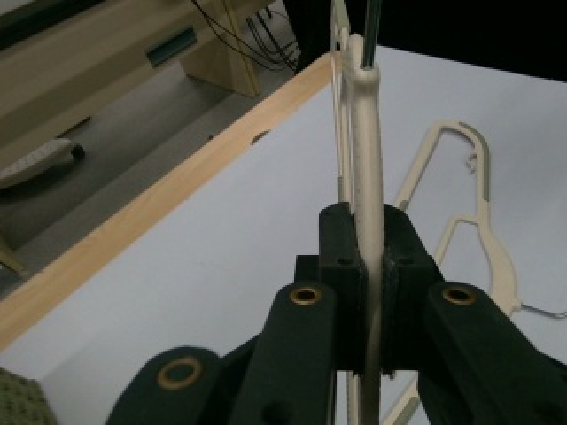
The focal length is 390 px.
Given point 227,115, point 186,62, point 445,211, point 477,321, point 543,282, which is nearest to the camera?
point 477,321

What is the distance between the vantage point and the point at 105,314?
1.304ft

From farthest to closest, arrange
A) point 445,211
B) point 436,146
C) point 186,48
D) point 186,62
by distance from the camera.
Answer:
point 186,62, point 186,48, point 436,146, point 445,211

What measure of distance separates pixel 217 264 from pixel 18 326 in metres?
0.23

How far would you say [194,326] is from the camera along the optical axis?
0.36 metres

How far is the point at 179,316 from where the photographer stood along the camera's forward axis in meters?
0.37

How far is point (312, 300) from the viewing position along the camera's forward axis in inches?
2.83

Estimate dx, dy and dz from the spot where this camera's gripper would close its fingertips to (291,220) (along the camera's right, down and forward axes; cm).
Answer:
(-1.1, 0.1, 30.1)

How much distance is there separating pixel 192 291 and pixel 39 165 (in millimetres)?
1606

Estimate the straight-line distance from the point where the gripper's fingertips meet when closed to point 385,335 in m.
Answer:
0.04

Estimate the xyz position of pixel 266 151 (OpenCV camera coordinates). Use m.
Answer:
(-0.021, -0.079, 0.502)

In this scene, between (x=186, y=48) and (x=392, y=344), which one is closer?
(x=392, y=344)

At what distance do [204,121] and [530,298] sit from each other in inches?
64.70

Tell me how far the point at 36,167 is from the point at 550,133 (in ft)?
5.99

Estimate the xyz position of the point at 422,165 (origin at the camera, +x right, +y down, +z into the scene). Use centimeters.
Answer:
(15.3, -5.2, 41.1)

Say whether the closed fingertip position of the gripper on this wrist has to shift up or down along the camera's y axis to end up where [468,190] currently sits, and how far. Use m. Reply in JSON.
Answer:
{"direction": "up", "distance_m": 0.030}

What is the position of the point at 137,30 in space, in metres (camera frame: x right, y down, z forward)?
(-0.494, -0.619, 1.356)

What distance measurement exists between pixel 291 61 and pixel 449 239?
5.521 ft

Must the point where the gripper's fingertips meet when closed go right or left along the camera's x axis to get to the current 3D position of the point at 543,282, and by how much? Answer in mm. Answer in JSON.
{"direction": "right", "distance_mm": 192}

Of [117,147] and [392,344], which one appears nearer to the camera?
[392,344]

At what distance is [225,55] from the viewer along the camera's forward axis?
1707mm

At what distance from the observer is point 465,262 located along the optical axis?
325mm

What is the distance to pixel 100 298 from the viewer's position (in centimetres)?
41.3

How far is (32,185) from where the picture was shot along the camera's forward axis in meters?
1.77

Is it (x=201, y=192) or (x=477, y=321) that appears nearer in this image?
(x=477, y=321)

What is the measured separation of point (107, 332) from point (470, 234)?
1.164 ft

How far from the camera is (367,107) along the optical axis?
0.08 metres
